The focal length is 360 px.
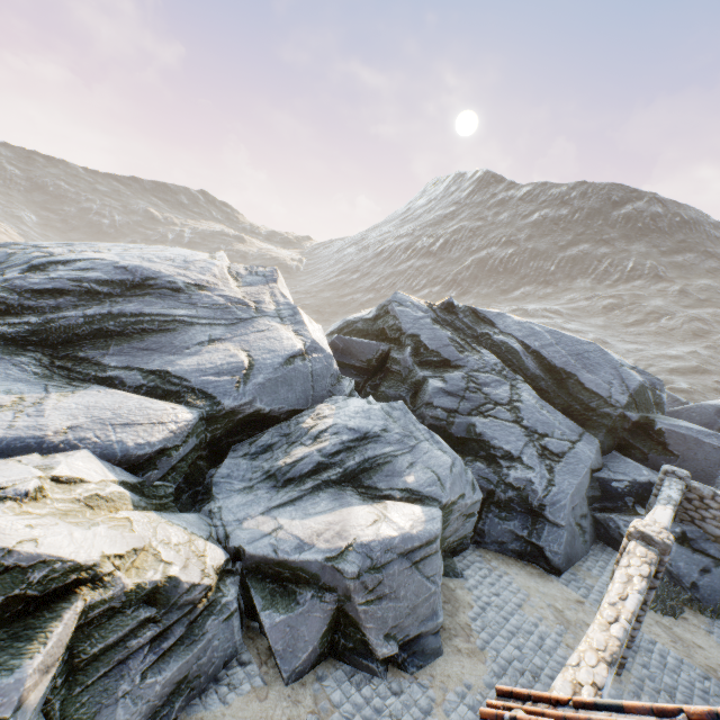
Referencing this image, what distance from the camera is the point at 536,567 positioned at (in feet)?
35.1

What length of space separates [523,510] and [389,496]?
5.11 m

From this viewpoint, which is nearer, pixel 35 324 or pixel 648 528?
pixel 648 528

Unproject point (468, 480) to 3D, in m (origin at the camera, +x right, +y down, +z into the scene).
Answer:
(3.06, 3.40, 10.13)

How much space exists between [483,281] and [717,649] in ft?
246

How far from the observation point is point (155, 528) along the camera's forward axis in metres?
6.44

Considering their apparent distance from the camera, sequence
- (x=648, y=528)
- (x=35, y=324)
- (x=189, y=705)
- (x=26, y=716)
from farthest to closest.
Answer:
(x=35, y=324) → (x=648, y=528) → (x=189, y=705) → (x=26, y=716)

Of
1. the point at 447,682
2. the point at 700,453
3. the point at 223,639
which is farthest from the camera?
the point at 700,453

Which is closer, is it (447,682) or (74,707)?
(74,707)

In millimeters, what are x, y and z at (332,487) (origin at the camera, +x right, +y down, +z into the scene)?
(-686, 3178, 8961)

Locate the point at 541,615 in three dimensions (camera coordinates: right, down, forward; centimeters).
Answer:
(451, 636, 895)

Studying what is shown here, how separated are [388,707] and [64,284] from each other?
1411 centimetres

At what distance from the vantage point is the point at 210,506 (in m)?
8.49

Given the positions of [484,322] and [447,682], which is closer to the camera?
[447,682]

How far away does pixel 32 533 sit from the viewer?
4.42m

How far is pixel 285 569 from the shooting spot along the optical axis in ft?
22.8

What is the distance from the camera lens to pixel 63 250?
1455 centimetres

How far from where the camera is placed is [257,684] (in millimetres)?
6246

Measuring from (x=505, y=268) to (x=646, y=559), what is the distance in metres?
79.9

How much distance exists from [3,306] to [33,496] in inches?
345

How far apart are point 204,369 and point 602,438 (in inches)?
568

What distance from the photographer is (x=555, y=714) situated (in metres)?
3.32

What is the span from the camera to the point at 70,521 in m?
5.24
